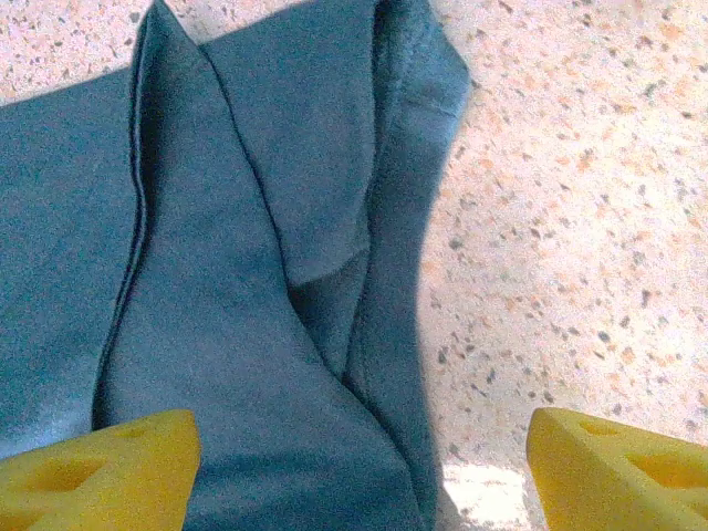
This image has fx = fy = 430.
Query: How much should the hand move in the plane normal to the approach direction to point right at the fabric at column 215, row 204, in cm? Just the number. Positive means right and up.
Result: -5.1, 2.6
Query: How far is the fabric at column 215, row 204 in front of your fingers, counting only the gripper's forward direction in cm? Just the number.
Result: 7.6
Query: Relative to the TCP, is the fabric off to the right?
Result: No.
